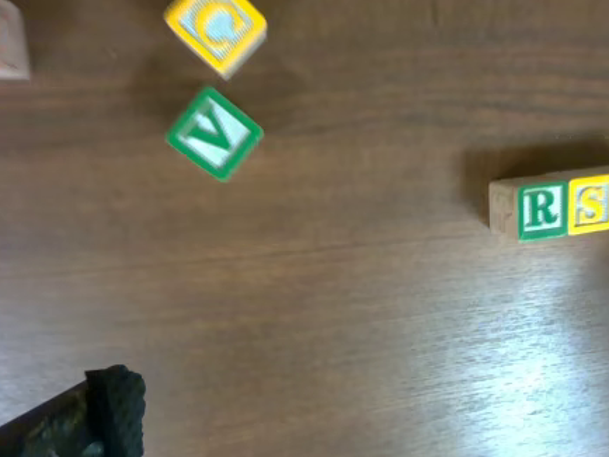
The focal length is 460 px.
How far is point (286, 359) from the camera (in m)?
0.258
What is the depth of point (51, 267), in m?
0.220
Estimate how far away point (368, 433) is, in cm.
28.0
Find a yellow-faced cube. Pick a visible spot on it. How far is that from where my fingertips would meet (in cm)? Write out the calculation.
Where the fingertips would meet: at (362, 389), depth ≈ 9.5 cm
Yellow-faced cube: at (595, 189), depth ≈ 24.6 cm
Ahead = object depth - fingertip depth = 24.6 - 9.5 = 15.1 cm
Right of the fingertips ≈ 12.5 cm
Down from the fingertips ≈ -5.4 cm
Straight-line distance = √(ahead² + right² + down²) = √(15.1² + 12.5² + (-5.4)²) = 20.3 cm
